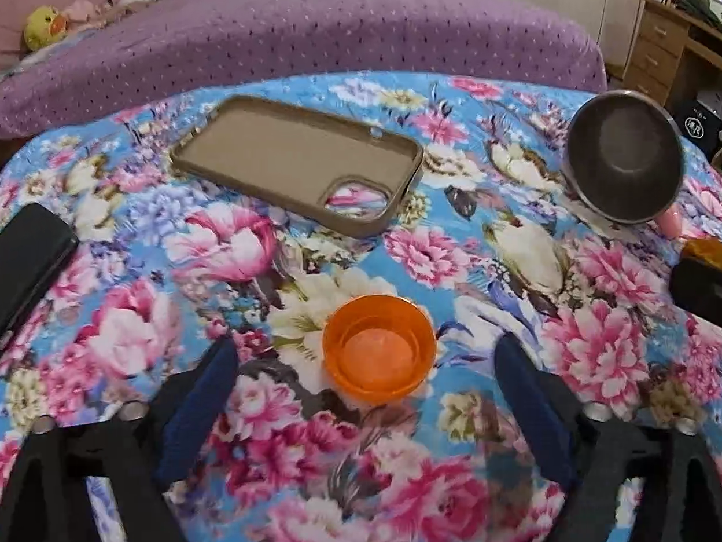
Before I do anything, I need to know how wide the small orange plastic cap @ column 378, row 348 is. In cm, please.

approx. 4.0 cm

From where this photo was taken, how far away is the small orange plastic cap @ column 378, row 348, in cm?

approx. 13.1 cm

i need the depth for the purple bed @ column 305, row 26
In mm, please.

approx. 668 mm

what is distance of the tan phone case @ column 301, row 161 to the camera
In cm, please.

approx. 19.6 cm

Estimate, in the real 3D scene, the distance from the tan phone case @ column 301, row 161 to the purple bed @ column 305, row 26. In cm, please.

approx. 64.3 cm

